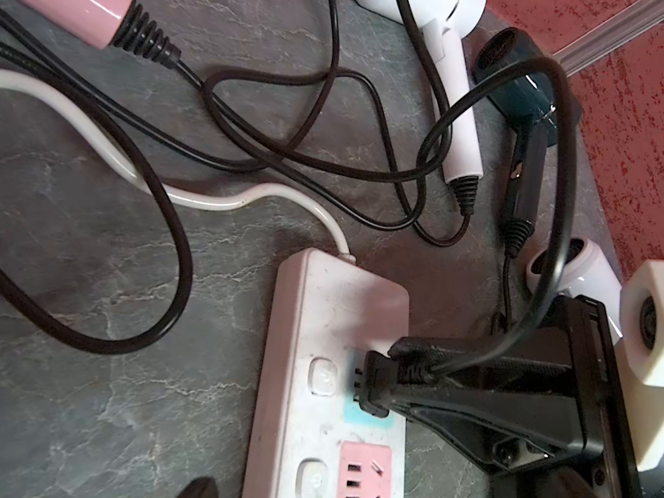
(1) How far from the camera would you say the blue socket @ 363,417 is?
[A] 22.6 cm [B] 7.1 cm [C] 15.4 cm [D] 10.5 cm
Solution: A
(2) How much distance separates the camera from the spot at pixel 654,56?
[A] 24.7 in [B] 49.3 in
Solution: A
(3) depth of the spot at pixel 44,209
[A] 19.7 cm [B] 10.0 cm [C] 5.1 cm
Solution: A
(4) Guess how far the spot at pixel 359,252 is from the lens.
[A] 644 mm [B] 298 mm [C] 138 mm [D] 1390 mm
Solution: B
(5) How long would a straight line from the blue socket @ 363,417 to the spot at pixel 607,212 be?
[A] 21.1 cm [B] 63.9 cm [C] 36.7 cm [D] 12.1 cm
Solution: B
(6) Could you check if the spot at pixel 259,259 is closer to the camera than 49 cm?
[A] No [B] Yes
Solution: B
